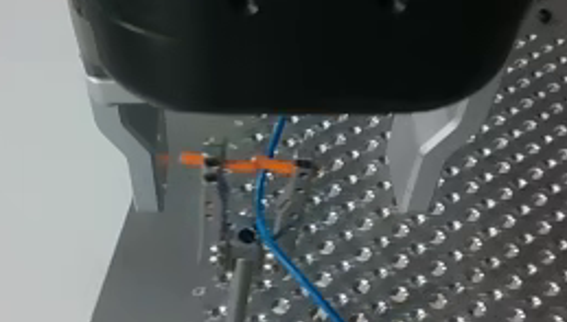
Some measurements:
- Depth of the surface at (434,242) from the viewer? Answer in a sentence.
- The depth is 0.385 m.
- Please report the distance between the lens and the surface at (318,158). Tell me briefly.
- 0.407 m, roughly.
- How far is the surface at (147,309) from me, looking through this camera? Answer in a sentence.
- That's 0.331 m.
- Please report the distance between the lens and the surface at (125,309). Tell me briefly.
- Approximately 0.330 m.
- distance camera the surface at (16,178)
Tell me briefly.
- Somewhere near 0.372 m.
